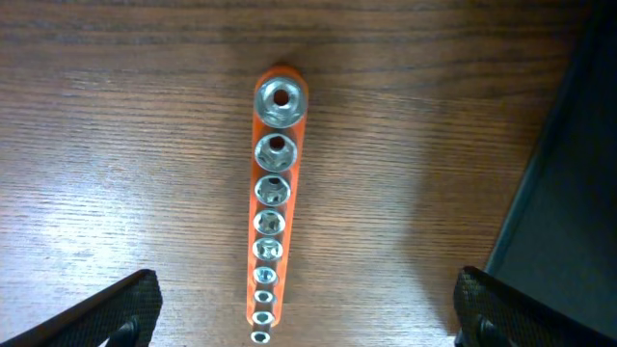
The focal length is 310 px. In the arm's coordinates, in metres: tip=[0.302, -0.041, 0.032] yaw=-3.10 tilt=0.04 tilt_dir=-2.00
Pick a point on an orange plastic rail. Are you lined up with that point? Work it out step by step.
Orange plastic rail: at (296, 173)
Going straight down, the gripper lands at: (306, 209)
Offset right in the image ≈ -0.004 m
Offset up in the image ≈ 0.024 m
Image right, in the arm's axes = (cos(yaw), sin(yaw)) = (cos(-3.10), sin(-3.10)) = (-0.999, -0.042)
Image up, in the arm's axes = (-sin(yaw), cos(yaw)) = (0.042, -0.999)
Move = offset right × image right + offset up × image up = -0.004 × (-0.999, -0.042) + 0.024 × (0.042, -0.999) = (0.005, -0.024) m
New position = tip + move = (0.302, -0.041) + (0.005, -0.024) = (0.307, -0.065) m
Length of the move = √(0.005² + (-0.024)²) = 0.025 m
Lined up (within 0.02 m)? 0.025 ≥ 0.02, so no
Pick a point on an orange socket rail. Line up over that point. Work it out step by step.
Orange socket rail: at (273, 208)
Going straight down, the gripper lands at: (306, 209)
Offset right in the image ≈ -0.012 m
Offset up in the image ≈ 0.013 m
Image right, in the arm's axes = (cos(yaw), sin(yaw)) = (cos(-3.10), sin(-3.10)) = (-0.999, -0.042)
Image up, in the arm's axes = (-sin(yaw), cos(yaw)) = (0.042, -0.999)
Move = offset right × image right + offset up × image up = -0.012 × (-0.999, -0.042) + 0.013 × (0.042, -0.999) = (0.013, -0.012) m
New position = tip + move = (0.302, -0.041) + (0.013, -0.012) = (0.315, -0.053) m
Length of the move = √(0.013² + (-0.012)²) = 0.018 m
Already lined up (within 0.02 m)? 0.018 < 0.02, so yes
